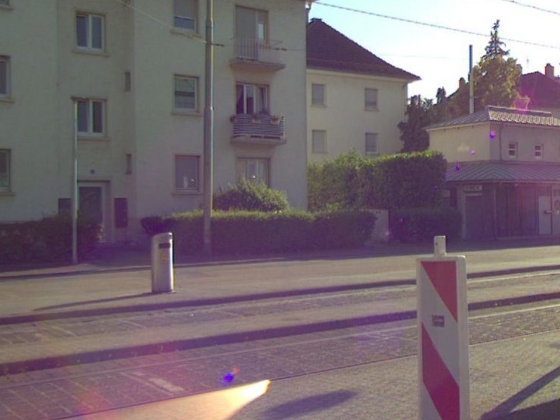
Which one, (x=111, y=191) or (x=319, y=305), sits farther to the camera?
(x=111, y=191)

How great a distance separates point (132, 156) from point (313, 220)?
6912 millimetres

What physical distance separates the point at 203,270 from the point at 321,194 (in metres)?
17.6

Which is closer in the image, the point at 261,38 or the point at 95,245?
the point at 95,245

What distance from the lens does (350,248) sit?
26.4m

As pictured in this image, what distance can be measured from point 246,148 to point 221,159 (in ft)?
3.76

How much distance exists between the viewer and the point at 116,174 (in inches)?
1108

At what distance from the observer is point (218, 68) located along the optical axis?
29.5 m

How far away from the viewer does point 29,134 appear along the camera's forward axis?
26.1 m

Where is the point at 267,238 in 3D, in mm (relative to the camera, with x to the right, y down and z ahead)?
(-333, 916, 25343)

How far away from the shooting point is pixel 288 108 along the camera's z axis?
3108cm

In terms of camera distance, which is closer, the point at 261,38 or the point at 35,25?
the point at 35,25

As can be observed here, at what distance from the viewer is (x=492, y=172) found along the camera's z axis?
31.6 meters

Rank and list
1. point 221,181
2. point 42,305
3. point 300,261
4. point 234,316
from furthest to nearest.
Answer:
point 221,181 > point 300,261 > point 42,305 > point 234,316

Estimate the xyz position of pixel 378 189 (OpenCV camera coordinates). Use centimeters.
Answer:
(438, -88, 3301)

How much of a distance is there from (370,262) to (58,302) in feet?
32.0

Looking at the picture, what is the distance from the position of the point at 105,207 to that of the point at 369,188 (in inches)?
440

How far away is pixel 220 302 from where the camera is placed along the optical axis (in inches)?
517

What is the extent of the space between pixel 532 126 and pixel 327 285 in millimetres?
24628

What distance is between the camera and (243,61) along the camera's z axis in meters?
29.2

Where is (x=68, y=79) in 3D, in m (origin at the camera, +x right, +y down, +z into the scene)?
(-7.08, -4.33, 27.32)

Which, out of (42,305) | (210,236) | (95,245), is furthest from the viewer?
(95,245)

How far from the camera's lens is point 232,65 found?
29847 millimetres
